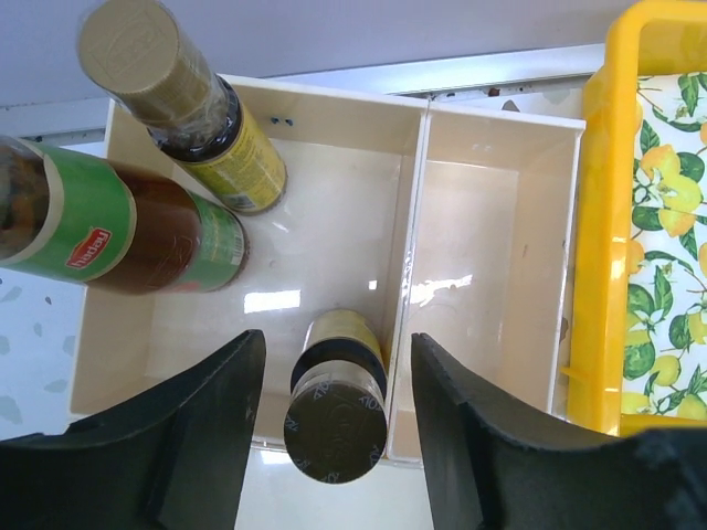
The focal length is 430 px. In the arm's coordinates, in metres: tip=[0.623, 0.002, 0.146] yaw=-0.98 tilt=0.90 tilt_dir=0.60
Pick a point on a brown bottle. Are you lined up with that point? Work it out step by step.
Brown bottle: at (86, 220)
Spot straight below the gripper: (337, 338)
Offset right in the image ≈ -0.071 m
Offset up in the image ≈ 0.037 m
Image right, in the arm's axes = (cos(yaw), sin(yaw)) = (cos(-0.98), sin(-0.98)) = (0.557, -0.830)
Image up, in the arm's axes = (-sin(yaw), cos(yaw)) = (0.830, 0.557)
Move = offset right · image right + offset up · image up = -0.071 · (0.557, -0.830) + 0.037 · (0.830, 0.557) = (-0.009, 0.080) m
New position = tip + move = (0.623, 0.002) + (-0.009, 0.080) = (0.614, 0.082) m
Length of the move = √((-0.009)² + 0.080²) = 0.081 m
Lined up (within 0.02 m)? 0.081 ≥ 0.02, so no
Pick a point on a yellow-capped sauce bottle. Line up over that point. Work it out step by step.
Yellow-capped sauce bottle: at (136, 52)
Spot straight below the gripper: (337, 338)
Offset right in the image ≈ -0.056 m
Offset up in the image ≈ 0.084 m
Image right, in the arm's axes = (cos(yaw), sin(yaw)) = (cos(-0.98), sin(-0.98)) = (0.557, -0.830)
Image up, in the arm's axes = (-sin(yaw), cos(yaw)) = (0.830, 0.557)
Move = offset right · image right + offset up · image up = -0.056 · (0.557, -0.830) + 0.084 · (0.830, 0.557) = (0.039, 0.093) m
New position = tip + move = (0.623, 0.002) + (0.039, 0.093) = (0.662, 0.095) m
Length of the move = √(0.039² + 0.093²) = 0.101 m
Lined up before moving (within 0.02 m)? 0.101 ≥ 0.02, so no
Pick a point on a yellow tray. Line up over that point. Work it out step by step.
Yellow tray: at (658, 38)
Spot straight below the gripper: (337, 338)
Offset right in the image ≈ 0.165 m
Offset up in the image ≈ 0.149 m
Image right, in the arm's axes = (cos(yaw), sin(yaw)) = (cos(-0.98), sin(-0.98)) = (0.557, -0.830)
Image up, in the arm's axes = (-sin(yaw), cos(yaw)) = (0.830, 0.557)
Move = offset right · image right + offset up · image up = 0.165 · (0.557, -0.830) + 0.149 · (0.830, 0.557) = (0.216, -0.054) m
New position = tip + move = (0.623, 0.002) + (0.216, -0.054) = (0.839, -0.052) m
Length of the move = √(0.216² + (-0.054)²) = 0.223 m
Lined up before moving (within 0.02 m)? 0.223 ≥ 0.02, so no
